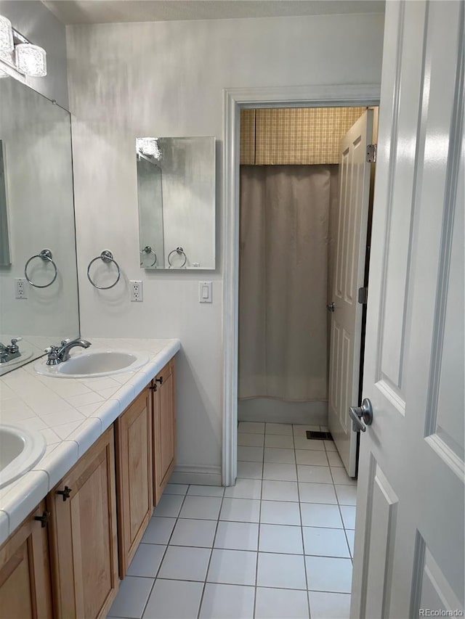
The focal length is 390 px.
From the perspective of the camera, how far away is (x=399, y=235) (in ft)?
2.91

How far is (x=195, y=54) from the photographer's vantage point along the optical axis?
1.96 metres

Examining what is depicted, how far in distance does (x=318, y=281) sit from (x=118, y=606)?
228 cm

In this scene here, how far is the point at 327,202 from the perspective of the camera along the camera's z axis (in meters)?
2.85

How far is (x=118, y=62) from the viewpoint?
2.00 meters

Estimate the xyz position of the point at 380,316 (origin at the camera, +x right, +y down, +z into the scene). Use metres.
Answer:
(0.39, 0.02, 1.02)

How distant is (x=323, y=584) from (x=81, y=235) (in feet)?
6.72

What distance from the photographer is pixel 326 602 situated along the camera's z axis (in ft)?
4.97

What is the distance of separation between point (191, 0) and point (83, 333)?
1754 mm

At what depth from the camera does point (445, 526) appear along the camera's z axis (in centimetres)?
64

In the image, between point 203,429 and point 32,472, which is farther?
point 203,429

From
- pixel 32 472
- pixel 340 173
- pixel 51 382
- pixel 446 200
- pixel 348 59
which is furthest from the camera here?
pixel 340 173

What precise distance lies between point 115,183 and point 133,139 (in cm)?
25

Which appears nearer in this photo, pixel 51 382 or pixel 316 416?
pixel 51 382

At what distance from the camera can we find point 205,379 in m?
2.22

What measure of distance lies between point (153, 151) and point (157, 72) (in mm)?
391

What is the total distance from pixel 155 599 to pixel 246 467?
3.40ft

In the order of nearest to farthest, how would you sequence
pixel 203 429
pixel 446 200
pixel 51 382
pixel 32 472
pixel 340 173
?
pixel 446 200, pixel 32 472, pixel 51 382, pixel 203 429, pixel 340 173

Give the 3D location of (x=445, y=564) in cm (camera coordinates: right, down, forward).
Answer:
(35, 42, 64)

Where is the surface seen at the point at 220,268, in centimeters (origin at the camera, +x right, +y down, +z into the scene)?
(-7, -23, 211)

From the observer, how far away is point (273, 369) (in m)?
3.09

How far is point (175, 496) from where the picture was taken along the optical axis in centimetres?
219

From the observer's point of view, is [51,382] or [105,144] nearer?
[51,382]
